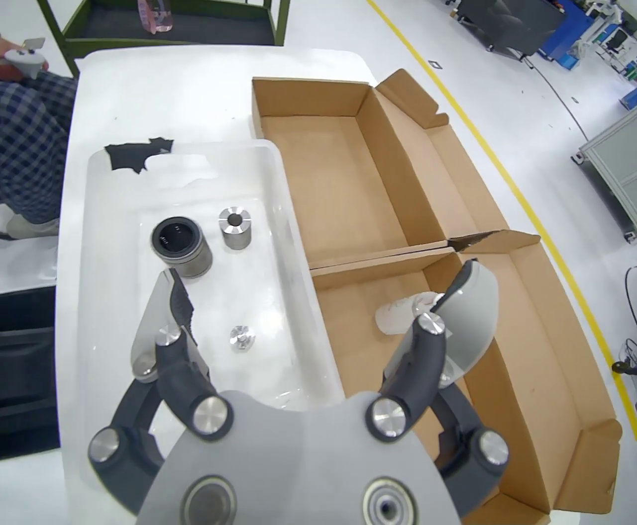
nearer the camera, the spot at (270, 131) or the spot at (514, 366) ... the spot at (514, 366)
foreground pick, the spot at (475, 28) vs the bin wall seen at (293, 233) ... the bin wall seen at (293, 233)
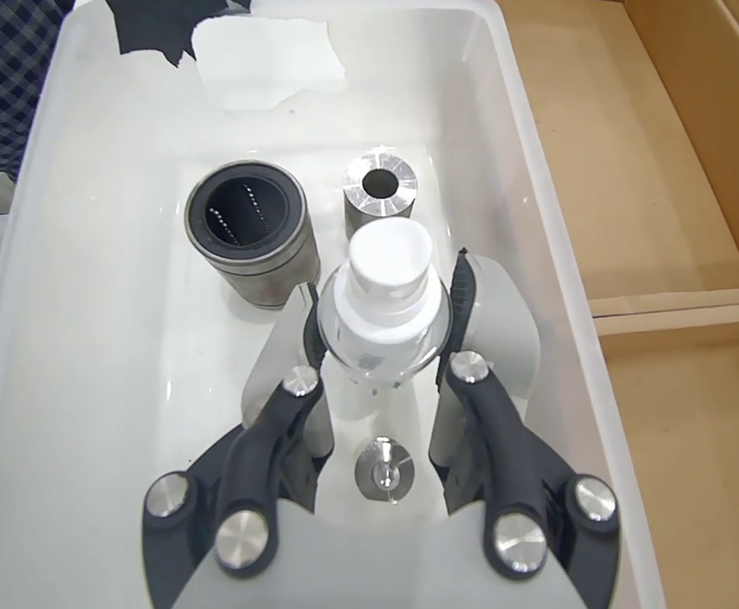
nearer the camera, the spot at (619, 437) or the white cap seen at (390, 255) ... the white cap seen at (390, 255)
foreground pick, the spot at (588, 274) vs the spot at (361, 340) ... the spot at (361, 340)
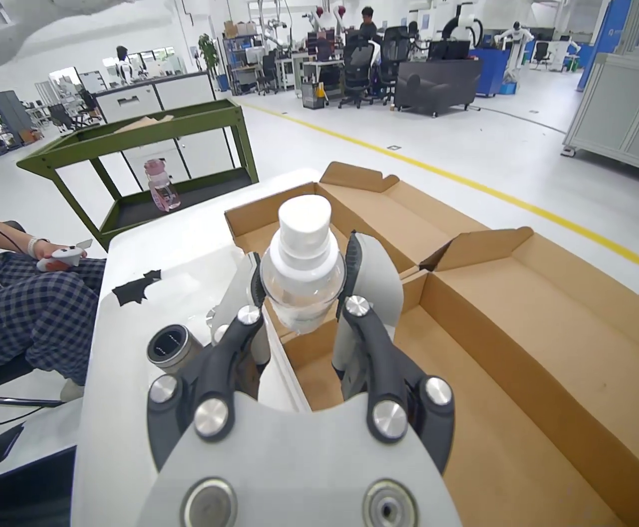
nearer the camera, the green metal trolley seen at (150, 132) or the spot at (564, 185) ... the green metal trolley seen at (150, 132)
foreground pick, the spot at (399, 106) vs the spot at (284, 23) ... the spot at (399, 106)
